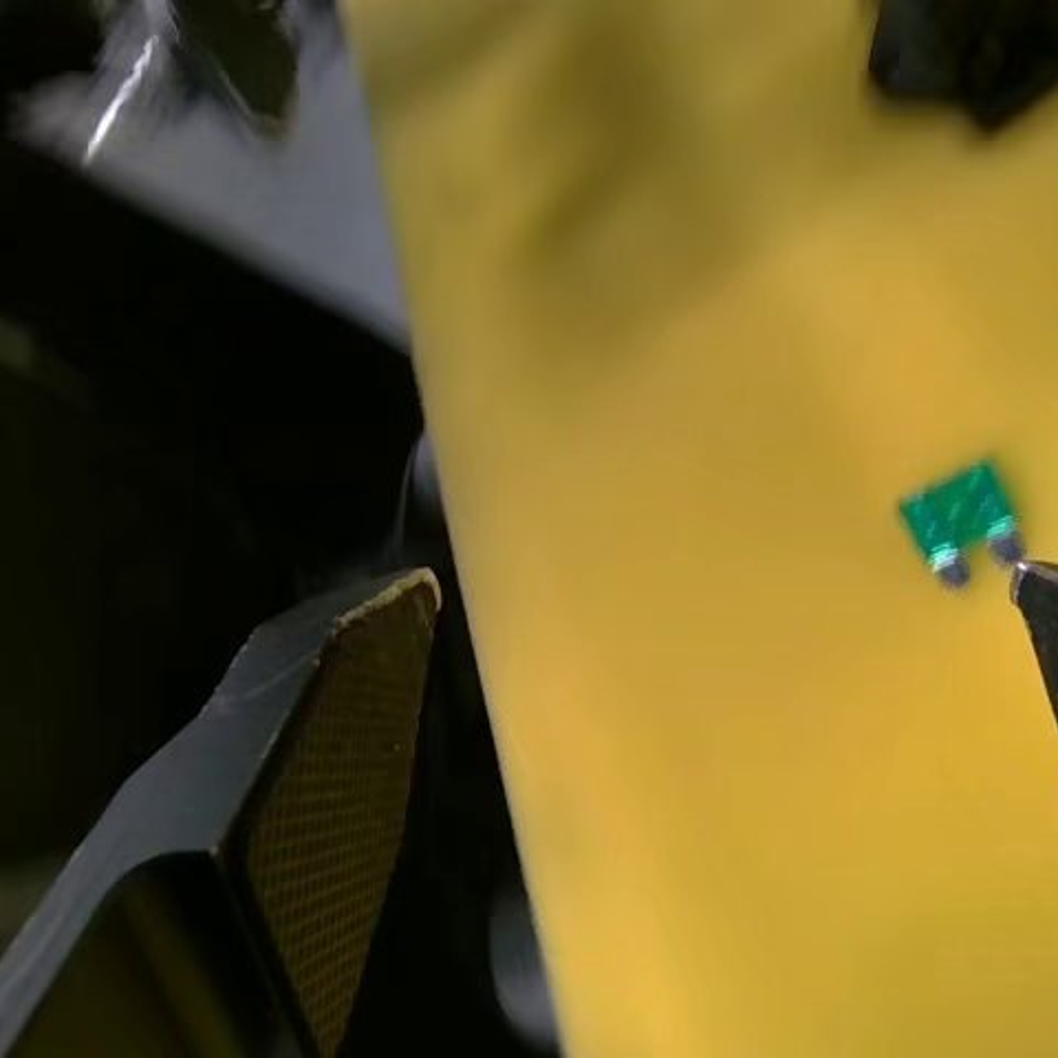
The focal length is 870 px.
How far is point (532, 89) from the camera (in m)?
0.258
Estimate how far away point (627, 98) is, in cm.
23.0
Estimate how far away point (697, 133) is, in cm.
21.1
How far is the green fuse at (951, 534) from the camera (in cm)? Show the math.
Real span ≈ 1.7 cm
Opposite edges: (919, 550), (1010, 506)
Span in pixels = √((1010 - 919)² + (550 - 506)²) = 101 px
Distance = focal length × real span / span in pixels = 870 × 1.7 / 101 = 14.6 cm
